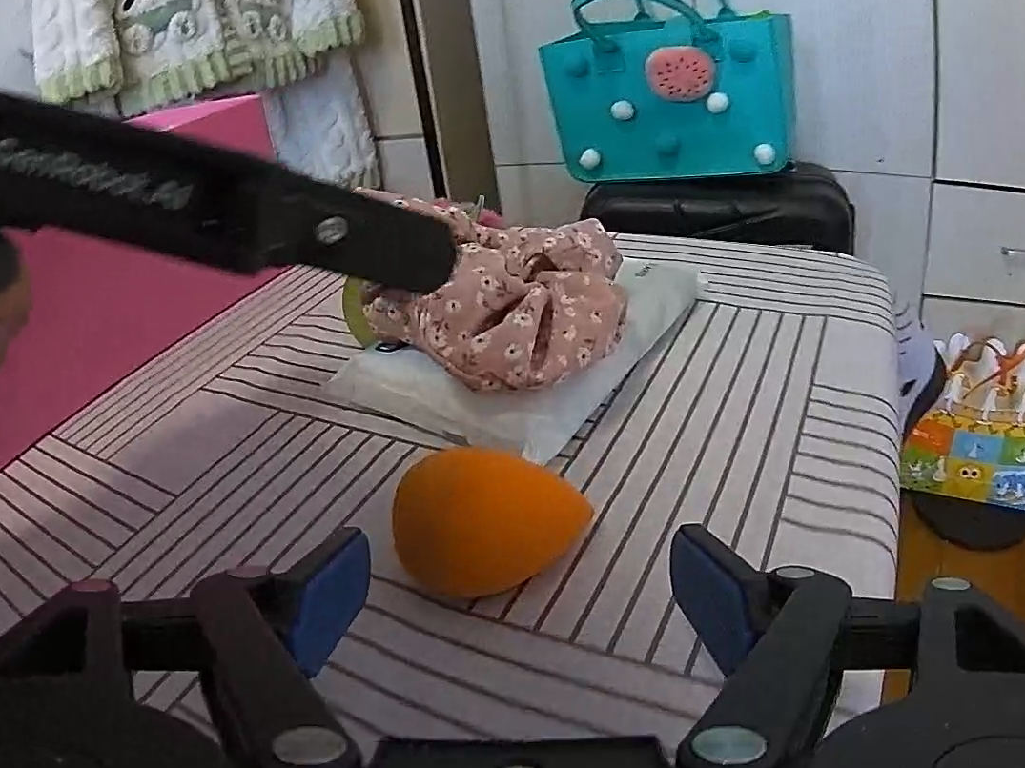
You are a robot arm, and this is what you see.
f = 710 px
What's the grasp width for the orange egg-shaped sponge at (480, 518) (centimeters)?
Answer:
I'd estimate 4.5 cm.
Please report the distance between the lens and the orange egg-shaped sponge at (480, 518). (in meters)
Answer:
Its depth is about 0.176 m.
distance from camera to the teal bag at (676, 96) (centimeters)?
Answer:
I'd say 79.2 cm.
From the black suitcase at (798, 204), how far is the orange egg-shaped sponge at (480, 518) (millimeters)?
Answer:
approx 763 mm
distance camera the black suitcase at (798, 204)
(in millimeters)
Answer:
803 mm from the camera.
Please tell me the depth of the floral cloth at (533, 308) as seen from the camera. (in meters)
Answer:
It's 0.226 m away.
